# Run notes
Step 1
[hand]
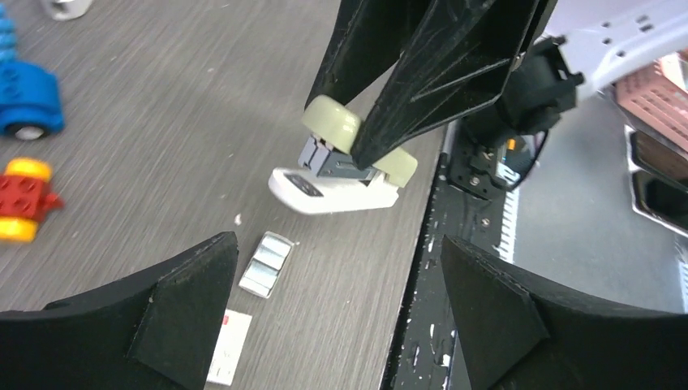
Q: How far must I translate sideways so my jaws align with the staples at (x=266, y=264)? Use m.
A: left 0.068
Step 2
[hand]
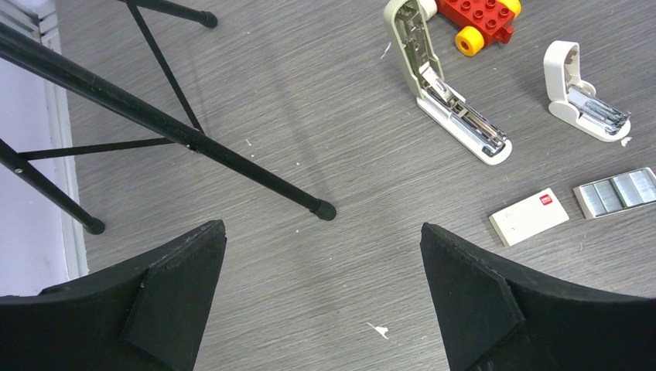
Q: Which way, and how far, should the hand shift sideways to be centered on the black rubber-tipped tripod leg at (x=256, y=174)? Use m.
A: left 0.054
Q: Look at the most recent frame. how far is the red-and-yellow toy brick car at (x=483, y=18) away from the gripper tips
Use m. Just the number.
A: 0.292
